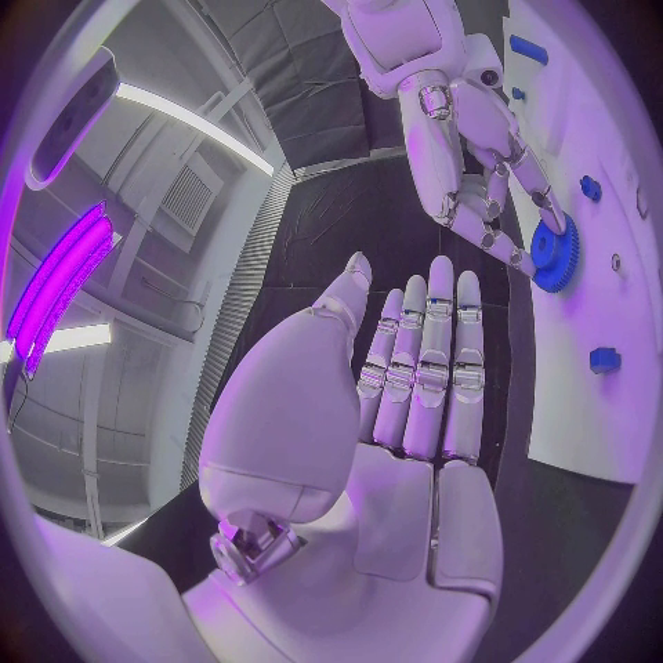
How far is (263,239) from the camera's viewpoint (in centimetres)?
146.4

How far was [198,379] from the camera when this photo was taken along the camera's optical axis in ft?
4.900

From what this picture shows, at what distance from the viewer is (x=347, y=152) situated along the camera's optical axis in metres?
1.075

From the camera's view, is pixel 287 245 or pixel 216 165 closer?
pixel 287 245

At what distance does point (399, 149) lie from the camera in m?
0.949

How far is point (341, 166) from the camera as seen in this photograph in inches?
45.55

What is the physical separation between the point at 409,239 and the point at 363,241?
22.7 centimetres

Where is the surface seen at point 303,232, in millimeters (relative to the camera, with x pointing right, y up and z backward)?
(-206, 523, -1148)

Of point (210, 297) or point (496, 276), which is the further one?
point (210, 297)

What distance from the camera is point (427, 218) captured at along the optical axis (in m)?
0.737

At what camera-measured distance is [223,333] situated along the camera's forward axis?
1.445 meters

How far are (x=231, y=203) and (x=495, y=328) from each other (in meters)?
2.618

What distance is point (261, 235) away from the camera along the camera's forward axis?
149.9 centimetres

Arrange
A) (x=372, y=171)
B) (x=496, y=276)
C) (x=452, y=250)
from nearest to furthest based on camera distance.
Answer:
(x=496, y=276) < (x=452, y=250) < (x=372, y=171)

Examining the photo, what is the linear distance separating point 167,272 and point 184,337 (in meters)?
0.603

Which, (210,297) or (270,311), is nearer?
(270,311)

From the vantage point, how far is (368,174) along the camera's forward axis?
100.8 centimetres

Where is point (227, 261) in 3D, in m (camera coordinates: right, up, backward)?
(-1.154, 0.616, -1.777)

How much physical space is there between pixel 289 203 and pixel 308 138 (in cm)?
43.3

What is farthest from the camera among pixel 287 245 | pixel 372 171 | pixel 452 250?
pixel 287 245

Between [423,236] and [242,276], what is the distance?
141.5 cm

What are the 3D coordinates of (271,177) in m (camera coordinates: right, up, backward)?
(-0.729, 1.435, -1.819)

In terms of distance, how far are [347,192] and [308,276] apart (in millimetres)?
501
